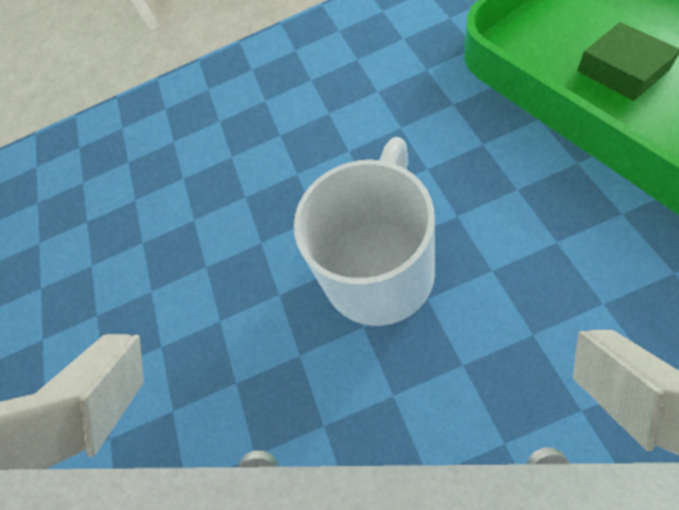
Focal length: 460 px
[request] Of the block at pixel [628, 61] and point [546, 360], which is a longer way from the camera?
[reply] the block at pixel [628, 61]
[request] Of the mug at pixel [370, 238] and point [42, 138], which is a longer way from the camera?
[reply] point [42, 138]
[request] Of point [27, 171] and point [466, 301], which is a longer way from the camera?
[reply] point [27, 171]
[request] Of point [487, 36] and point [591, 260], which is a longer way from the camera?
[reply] point [487, 36]
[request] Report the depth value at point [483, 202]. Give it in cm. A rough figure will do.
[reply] about 33 centimetres
